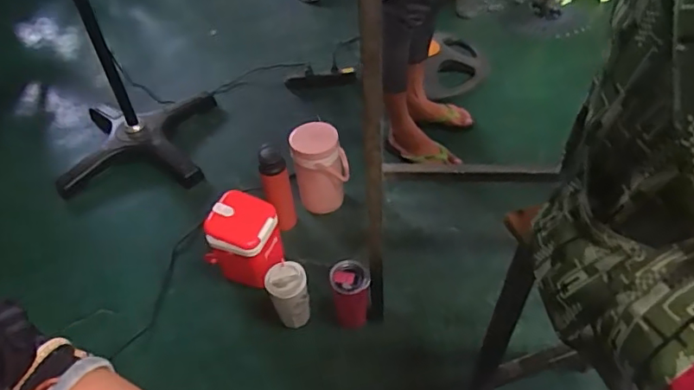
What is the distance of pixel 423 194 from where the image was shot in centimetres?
172.1

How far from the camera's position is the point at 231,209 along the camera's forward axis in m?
1.380

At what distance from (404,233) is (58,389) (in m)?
1.427

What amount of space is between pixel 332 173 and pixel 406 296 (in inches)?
15.67

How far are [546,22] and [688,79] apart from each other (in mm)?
1125

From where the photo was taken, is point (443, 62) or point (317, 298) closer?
point (317, 298)

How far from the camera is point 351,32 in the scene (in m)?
2.457

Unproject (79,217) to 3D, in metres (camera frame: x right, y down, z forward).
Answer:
(-0.964, 0.080, 1.887)

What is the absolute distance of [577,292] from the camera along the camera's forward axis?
616 millimetres

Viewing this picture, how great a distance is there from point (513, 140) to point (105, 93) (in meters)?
1.788

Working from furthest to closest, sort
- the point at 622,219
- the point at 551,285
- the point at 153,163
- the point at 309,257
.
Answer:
the point at 153,163 > the point at 309,257 > the point at 551,285 > the point at 622,219

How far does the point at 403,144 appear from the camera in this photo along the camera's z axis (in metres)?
1.829

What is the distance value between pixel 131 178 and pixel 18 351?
1.618 metres

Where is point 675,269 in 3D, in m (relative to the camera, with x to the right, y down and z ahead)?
(0.309, 0.069, 0.528)

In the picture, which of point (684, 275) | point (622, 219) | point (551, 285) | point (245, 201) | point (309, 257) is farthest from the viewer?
point (309, 257)

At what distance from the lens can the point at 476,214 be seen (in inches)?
64.59

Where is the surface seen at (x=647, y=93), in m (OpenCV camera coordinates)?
(0.283, -0.096, 0.518)

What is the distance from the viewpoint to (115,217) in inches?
73.27

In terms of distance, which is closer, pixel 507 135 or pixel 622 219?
pixel 622 219

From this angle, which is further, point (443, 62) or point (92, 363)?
point (443, 62)

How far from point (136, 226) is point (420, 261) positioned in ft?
3.238

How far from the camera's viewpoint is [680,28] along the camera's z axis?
410mm

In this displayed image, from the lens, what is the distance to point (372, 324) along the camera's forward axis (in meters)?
1.397
